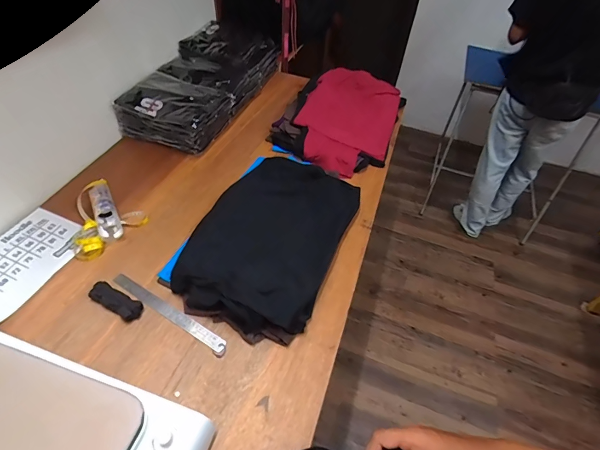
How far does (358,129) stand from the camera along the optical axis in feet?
4.71

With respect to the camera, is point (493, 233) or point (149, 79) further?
point (493, 233)

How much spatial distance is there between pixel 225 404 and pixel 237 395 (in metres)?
0.03

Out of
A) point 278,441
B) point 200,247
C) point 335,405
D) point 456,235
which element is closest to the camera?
point 278,441

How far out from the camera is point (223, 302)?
0.76 meters

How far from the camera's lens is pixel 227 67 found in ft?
4.32

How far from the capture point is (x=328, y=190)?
41.21 inches

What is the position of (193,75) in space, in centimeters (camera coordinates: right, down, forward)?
(-38.9, -54.9, 129.9)

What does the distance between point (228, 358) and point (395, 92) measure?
1.20 meters

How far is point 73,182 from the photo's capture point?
112.7cm

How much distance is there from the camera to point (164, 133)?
116.0 cm

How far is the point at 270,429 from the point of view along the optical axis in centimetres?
67.7

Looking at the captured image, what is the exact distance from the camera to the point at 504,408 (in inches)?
59.27

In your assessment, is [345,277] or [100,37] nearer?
[345,277]

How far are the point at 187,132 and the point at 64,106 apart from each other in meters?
0.49

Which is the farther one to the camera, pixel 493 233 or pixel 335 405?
pixel 493 233

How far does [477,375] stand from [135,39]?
77.55 inches

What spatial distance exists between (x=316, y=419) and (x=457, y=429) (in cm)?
106.2

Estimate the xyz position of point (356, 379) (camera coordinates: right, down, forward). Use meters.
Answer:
(0.246, 0.668, 1.534)

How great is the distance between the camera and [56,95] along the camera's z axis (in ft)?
3.95

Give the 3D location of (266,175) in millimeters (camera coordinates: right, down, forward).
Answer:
(-98, -143, 1023)

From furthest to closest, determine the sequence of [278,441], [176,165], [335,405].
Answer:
[335,405]
[176,165]
[278,441]

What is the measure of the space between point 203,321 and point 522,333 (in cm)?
167.5
